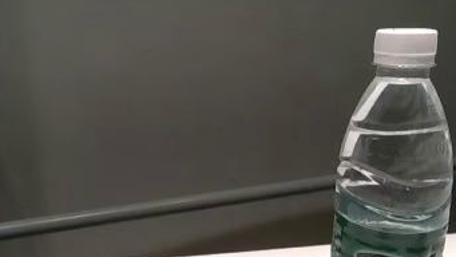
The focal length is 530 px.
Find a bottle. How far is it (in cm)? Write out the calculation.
Pixel: (396, 173)
Edge pixels: (335, 208), (446, 219)
Apparent size = √((446 - 335)² + (219 - 208)²) = 112 px
True size ≈ 5.6 cm
Depth = focal length × true size / apparent size = 530 × 5.6 / 112 = 26.5 cm
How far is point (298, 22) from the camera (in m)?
0.966
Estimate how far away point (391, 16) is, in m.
1.028
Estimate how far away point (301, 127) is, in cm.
102.8
